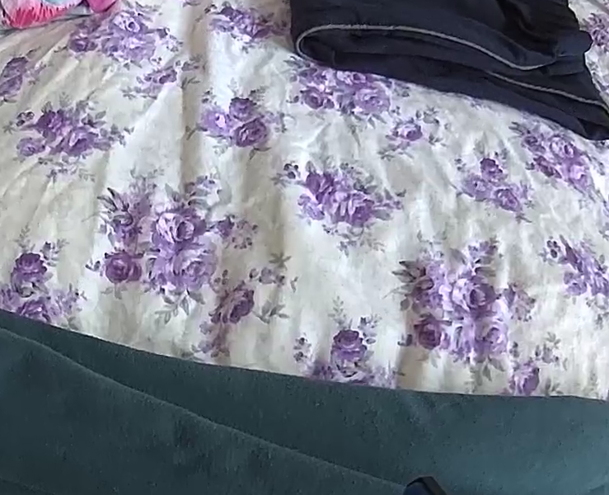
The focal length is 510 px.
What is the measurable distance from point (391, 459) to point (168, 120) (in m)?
0.27

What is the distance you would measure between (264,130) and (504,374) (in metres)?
0.23

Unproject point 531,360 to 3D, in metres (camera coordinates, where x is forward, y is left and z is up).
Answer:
(0.297, -0.148, -0.064)

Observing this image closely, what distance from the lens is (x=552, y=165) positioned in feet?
1.29

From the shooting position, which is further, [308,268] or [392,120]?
[392,120]

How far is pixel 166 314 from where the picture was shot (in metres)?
0.27

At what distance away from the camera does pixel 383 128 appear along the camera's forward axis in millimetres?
375

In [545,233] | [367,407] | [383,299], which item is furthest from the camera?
[545,233]

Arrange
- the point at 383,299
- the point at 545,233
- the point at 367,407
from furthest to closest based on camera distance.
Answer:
the point at 545,233 → the point at 383,299 → the point at 367,407

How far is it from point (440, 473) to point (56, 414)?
0.649ft

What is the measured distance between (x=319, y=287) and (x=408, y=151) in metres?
0.14

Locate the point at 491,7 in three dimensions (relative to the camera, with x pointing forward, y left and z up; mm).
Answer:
(456, -200, 248)

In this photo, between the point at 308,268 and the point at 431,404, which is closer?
the point at 431,404

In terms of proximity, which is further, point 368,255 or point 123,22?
point 123,22

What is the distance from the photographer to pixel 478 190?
36.0 centimetres

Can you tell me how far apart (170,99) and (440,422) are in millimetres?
284

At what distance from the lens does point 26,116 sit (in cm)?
32.1

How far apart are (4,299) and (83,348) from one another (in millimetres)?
64

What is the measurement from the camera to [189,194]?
317mm

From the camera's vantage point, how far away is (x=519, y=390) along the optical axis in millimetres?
284

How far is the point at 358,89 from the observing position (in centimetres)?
39.5

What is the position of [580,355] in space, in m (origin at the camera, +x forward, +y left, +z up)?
(0.309, -0.194, -0.063)

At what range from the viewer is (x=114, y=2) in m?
0.40
